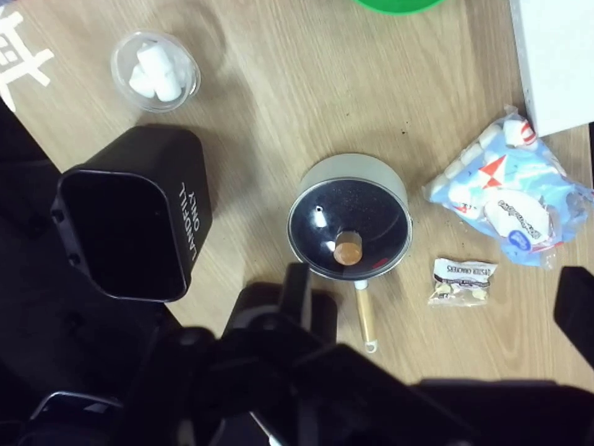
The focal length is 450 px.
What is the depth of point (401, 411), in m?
0.077
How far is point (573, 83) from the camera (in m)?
0.520
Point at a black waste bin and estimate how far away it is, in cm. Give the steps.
Position in the image: (130, 206)
Edges: (121, 135), (143, 300)
Span in pixels = √((143 − 121)² + (300 − 135)²) = 166 px
Physical span ≈ 21.0 cm
Depth = focal length × physical span / span in pixels = 450 × 21.0 / 166 = 56.9 cm
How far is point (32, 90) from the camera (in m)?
0.609
